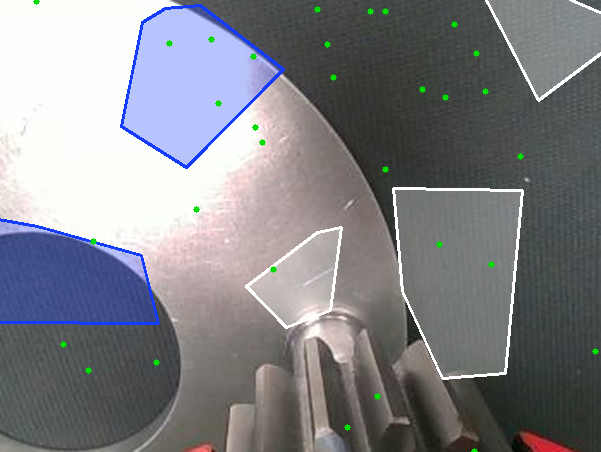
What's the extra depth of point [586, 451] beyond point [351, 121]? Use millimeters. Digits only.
25
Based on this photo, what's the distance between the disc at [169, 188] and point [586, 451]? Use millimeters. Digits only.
110
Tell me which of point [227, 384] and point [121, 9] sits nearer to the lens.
point [121, 9]
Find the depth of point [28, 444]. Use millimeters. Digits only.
138
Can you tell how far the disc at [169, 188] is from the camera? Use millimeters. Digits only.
119
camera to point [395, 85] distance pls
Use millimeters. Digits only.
120
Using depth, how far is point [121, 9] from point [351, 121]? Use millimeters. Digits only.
42
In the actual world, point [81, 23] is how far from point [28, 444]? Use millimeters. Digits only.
87
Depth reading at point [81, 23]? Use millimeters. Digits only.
110
